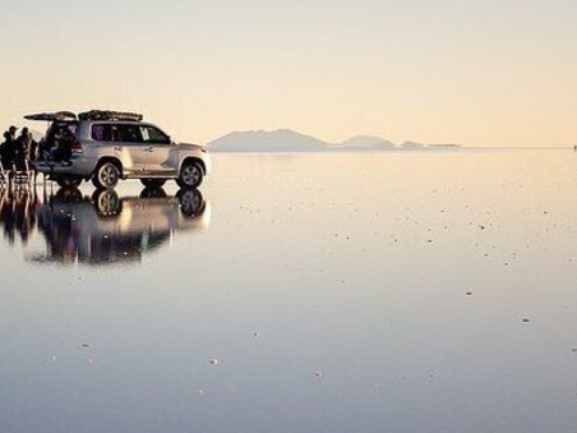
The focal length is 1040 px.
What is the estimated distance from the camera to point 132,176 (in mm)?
34357

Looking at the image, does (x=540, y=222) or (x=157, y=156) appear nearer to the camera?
(x=540, y=222)

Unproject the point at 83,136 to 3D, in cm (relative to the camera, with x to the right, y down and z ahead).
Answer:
(-660, -258, 3318)

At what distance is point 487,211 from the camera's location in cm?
2864

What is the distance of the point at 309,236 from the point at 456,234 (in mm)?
3122

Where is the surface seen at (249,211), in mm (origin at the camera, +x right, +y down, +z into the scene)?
(-1029, -134, 27571)

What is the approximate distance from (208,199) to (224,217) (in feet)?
24.2

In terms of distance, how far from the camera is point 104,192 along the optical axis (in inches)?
1354

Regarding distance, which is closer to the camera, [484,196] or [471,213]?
[471,213]

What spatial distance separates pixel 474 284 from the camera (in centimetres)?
1420

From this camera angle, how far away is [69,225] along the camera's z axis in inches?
873

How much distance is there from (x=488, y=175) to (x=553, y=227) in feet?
122

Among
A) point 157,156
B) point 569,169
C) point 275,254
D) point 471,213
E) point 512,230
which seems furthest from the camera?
point 569,169

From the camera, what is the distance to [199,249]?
1783 cm

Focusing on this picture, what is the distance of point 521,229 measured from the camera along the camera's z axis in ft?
75.4

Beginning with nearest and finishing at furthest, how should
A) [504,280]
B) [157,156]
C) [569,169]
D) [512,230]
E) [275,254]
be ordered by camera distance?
[504,280]
[275,254]
[512,230]
[157,156]
[569,169]

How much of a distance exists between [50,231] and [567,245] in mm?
9865

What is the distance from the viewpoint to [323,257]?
16.9 metres

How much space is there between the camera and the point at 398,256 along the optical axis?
682 inches

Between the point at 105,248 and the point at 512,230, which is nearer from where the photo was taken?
the point at 105,248

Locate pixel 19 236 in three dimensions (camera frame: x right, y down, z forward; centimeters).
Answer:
(-514, 40, 1967)

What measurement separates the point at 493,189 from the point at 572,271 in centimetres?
2675

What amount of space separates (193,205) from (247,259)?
13308 mm
